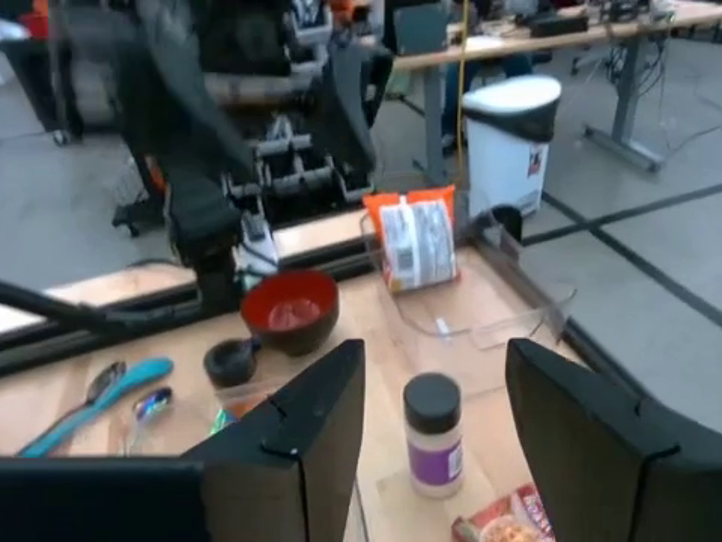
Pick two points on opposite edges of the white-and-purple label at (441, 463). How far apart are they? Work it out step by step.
Actual size ≈ 4.1 cm
Endpoints: (411, 464), (461, 463)
Size in pixels = √((461 − 411)² + (464 − 463)²) = 50 px
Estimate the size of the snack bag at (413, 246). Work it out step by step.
Actual size ≈ 12.0 cm
Endpoints: (408, 194), (417, 287)
Size in pixels = √((417 − 408)² + (287 − 194)²) = 93 px
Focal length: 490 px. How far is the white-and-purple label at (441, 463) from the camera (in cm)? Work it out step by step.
Distance from the camera = focal length × actual size ÷ size in pixels = 490 × 4.1 ÷ 50 = 40.2 cm
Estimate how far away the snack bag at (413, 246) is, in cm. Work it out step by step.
Distance from the camera = focal length × actual size ÷ size in pixels = 490 × 12.0 ÷ 93 = 63.2 cm
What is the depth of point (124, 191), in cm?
266.0
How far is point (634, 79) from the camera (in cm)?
260.1
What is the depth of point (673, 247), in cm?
208.1
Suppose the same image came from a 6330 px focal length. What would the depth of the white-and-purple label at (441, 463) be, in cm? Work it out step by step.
Distance from the camera = focal length × actual size ÷ size in pixels = 6330 × 4.1 ÷ 50 = 519.1 cm
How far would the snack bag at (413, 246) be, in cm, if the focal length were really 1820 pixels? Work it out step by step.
Distance from the camera = focal length × actual size ÷ size in pixels = 1820 × 12.0 ÷ 93 = 234.8 cm
